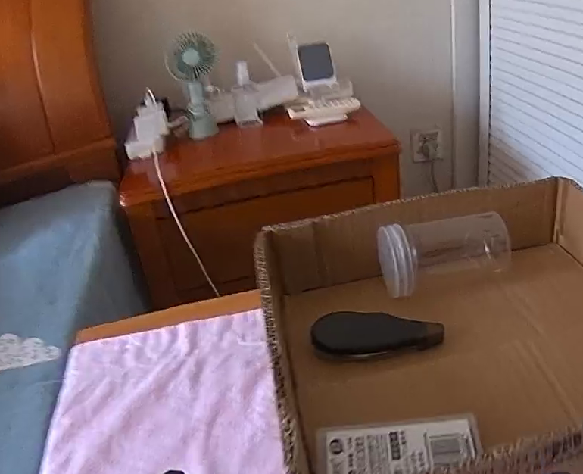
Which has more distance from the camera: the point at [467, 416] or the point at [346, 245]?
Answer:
The point at [346, 245] is further away.
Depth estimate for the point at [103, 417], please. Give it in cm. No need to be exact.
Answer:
Roughly 37 cm.
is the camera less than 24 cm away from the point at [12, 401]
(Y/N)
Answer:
N
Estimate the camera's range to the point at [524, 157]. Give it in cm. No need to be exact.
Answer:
The camera is 117 cm from the point at [524, 157].
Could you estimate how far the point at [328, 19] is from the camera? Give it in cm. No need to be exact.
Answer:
The point at [328, 19] sits about 122 cm away.
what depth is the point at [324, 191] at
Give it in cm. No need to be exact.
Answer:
I'd estimate 97 cm.
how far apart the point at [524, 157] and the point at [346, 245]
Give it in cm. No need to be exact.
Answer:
Best guess: 89 cm.
